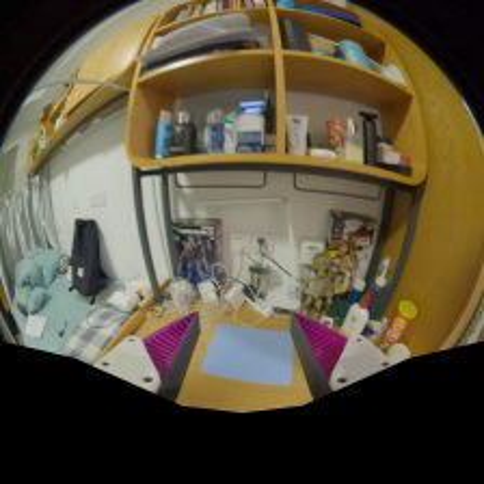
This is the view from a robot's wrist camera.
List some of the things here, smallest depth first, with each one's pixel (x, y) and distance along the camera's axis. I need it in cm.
1. black bottle: [368, 126], 33.0 cm
2. white tube: [294, 126], 38.8 cm
3. wooden shelf: [197, 158], 40.0 cm
4. black bottle: [184, 135], 41.9 cm
5. white glue bottle: [357, 318], 46.4 cm
6. blue rectangular mat: [238, 353], 51.3 cm
7. gold robot figurine: [320, 294], 72.5 cm
8. black backpack: [89, 277], 87.7 cm

